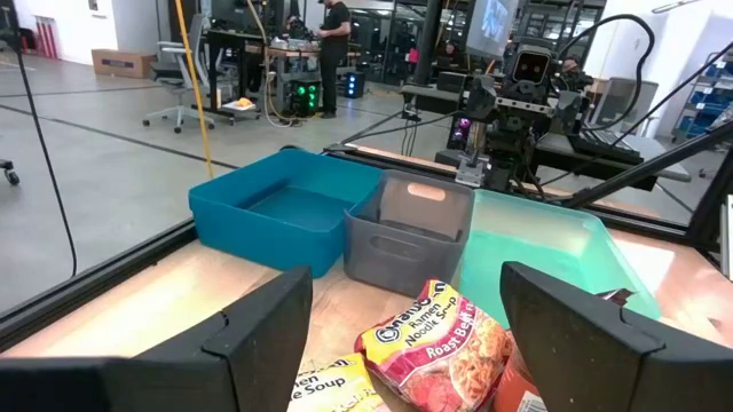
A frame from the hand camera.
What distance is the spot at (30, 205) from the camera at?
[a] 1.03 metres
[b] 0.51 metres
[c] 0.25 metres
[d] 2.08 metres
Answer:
d
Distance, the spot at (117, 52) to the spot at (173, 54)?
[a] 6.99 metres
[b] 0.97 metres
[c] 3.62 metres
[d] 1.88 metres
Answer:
d
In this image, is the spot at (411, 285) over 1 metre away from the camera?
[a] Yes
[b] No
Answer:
b
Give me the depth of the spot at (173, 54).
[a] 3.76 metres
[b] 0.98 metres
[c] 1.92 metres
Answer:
a
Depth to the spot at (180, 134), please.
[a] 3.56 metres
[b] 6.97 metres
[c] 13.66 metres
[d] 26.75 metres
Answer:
a
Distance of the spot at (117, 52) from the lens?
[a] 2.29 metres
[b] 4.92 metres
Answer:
b
